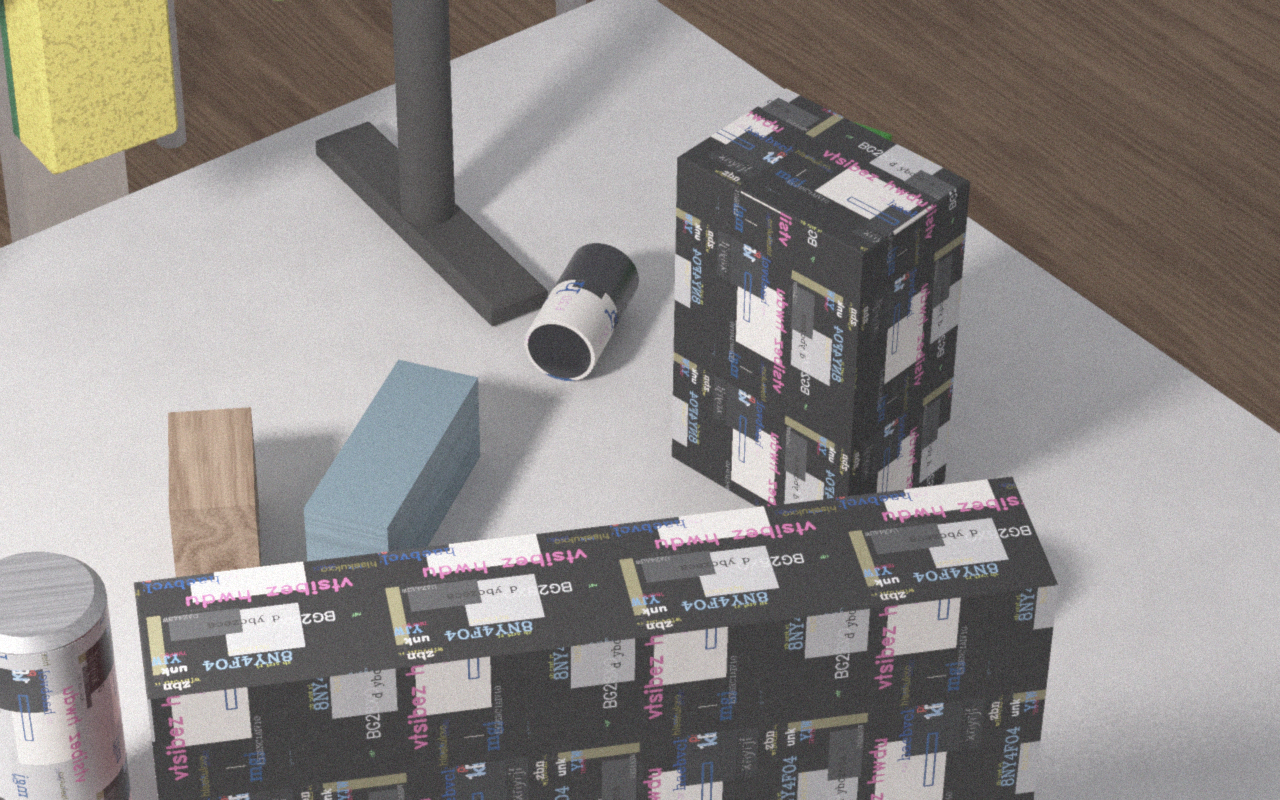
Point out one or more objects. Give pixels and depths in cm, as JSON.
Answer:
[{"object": "block", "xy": [398, 466], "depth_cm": 141.1}]

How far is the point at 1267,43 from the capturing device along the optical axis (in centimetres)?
341.1

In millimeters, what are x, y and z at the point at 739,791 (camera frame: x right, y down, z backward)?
(34, 133, -1168)

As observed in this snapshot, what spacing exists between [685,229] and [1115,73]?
2031mm

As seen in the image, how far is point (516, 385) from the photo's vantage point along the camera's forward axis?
4.995ft

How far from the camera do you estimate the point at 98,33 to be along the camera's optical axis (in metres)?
1.437

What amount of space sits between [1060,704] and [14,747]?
0.415 metres

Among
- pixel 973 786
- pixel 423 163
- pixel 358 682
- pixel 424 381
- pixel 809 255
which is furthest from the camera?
pixel 423 163

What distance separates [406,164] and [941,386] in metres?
0.291

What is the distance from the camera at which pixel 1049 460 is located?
148.6 cm

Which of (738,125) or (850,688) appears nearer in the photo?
(850,688)

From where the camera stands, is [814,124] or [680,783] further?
[814,124]

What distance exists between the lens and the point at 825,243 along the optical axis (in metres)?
1.346

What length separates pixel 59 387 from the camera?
151.9 cm

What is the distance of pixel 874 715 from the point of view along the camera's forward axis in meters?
1.157

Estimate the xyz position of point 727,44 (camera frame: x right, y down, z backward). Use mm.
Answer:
(87, -351, -3402)

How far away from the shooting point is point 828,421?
139.8cm

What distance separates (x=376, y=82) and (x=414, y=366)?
1913 millimetres
